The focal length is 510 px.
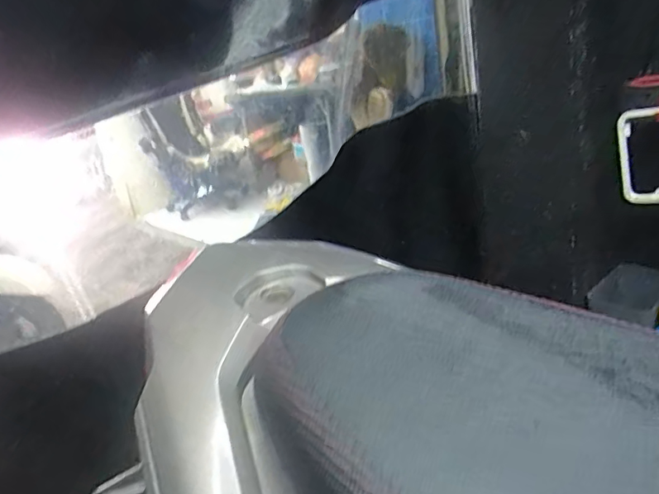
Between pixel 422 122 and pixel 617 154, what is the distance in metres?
0.463

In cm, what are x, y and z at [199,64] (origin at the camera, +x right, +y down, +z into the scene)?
(-22.7, -31.9, 90.3)

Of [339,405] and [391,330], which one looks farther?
[391,330]

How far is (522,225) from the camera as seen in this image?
1.310 m

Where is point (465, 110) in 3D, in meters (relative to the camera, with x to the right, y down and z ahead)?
(0.331, -0.334, 1.252)

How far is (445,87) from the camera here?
237.2 cm

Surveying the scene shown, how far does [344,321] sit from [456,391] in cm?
7.9

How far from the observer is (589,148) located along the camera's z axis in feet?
4.025

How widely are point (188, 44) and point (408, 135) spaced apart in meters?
0.585

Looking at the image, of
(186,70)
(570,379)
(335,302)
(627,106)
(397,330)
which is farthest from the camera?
(627,106)

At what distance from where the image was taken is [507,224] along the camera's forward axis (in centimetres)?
130.5

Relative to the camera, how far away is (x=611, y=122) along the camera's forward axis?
47.61 inches

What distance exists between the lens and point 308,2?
1.010 metres

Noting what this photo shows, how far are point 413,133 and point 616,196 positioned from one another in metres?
0.519

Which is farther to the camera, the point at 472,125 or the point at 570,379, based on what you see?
the point at 472,125

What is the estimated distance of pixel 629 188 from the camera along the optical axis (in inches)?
47.88

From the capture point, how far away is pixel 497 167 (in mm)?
1261

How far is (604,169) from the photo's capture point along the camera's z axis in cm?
122.3

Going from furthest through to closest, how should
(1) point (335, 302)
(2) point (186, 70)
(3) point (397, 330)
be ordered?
(2) point (186, 70) > (1) point (335, 302) > (3) point (397, 330)

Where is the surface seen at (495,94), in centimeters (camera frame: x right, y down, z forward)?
(41.0, -37.6, 126.4)

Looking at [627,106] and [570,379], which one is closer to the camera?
[570,379]

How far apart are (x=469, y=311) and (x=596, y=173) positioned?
3.668 ft

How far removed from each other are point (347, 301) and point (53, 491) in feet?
2.847
